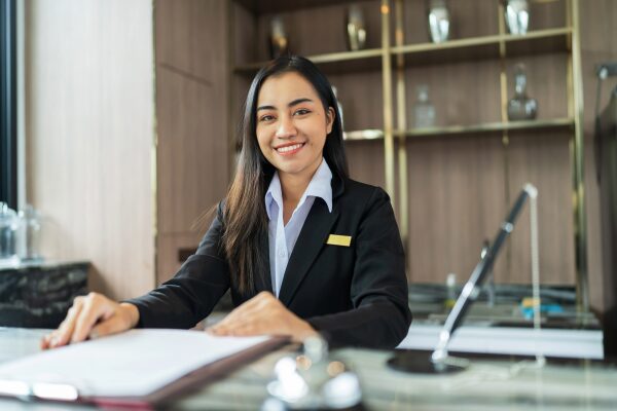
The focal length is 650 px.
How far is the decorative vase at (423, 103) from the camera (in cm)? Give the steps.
Edge pixels: (424, 84), (424, 127)
Real span ≈ 21.9 cm
Span in the image = 127 − 84 = 43 px
Depth = focal length × real span ÷ span in the image = 650 × 21.9 ÷ 43 = 331.0 cm
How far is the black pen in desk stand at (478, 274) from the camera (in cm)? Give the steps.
Edge pixels: (535, 187), (393, 370)
Real span ≈ 29.6 cm
Span in the image = √((535 − 393)² + (370 − 187)²) = 232 px
Depth = focal length × real span ÷ span in the image = 650 × 29.6 ÷ 232 = 82.9 cm
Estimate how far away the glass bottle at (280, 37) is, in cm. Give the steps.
Edge pixels: (278, 15), (278, 57)
Real span ≈ 22.4 cm
Span in the image = 57 − 15 = 42 px
Depth = focal length × real span ÷ span in the image = 650 × 22.4 ÷ 42 = 346.7 cm
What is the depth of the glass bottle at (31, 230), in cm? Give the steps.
Edge pixels: (27, 203), (30, 263)
Real span ≈ 26.7 cm
Span in the image = √((30 − 27)² + (263 − 203)²) = 60 px
Depth = focal length × real span ÷ span in the image = 650 × 26.7 ÷ 60 = 289.2 cm
